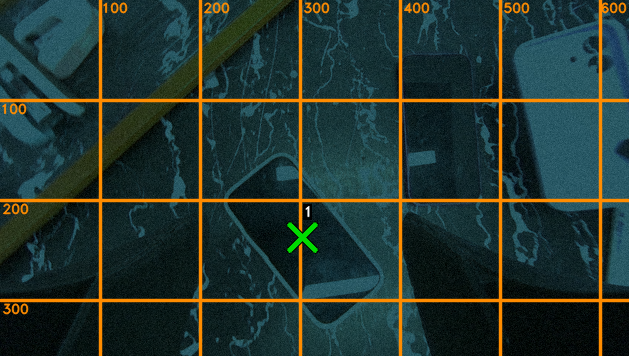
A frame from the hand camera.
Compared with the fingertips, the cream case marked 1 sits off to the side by 0.3 centimeters to the left.
